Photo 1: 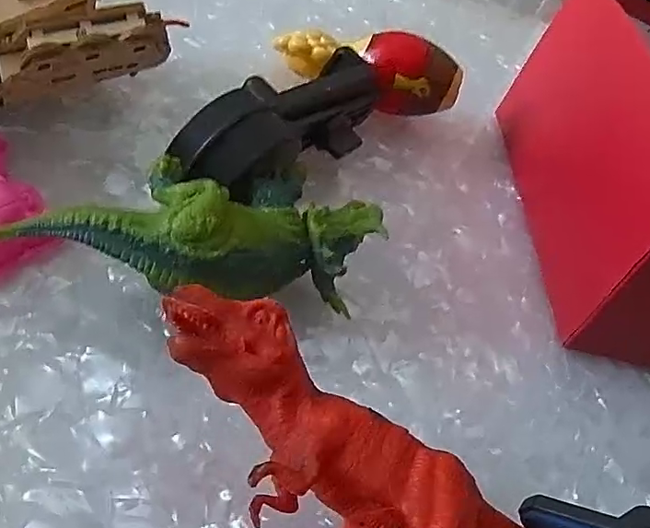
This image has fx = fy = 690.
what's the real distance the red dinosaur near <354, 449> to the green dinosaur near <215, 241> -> Close to 8.3 centimetres.
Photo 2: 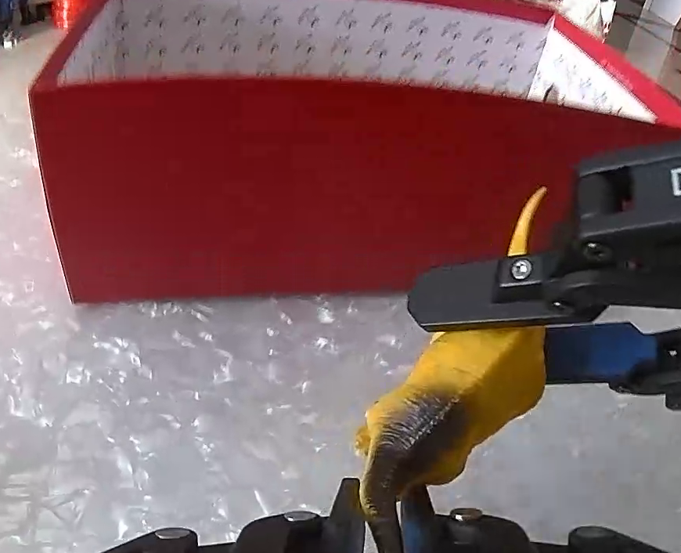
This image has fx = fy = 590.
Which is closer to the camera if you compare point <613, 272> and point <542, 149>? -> I'd say point <613, 272>.
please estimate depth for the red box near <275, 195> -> Approximately 22.8 centimetres.
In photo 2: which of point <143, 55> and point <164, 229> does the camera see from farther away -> Point <143, 55> is deeper.
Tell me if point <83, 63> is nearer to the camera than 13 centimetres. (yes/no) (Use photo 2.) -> no
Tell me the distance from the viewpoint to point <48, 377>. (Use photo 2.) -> Looks like 21.1 centimetres.
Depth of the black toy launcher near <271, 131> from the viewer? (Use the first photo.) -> I'd estimate 23.4 centimetres.
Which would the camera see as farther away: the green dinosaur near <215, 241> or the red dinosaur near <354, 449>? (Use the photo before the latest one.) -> The green dinosaur is deeper.
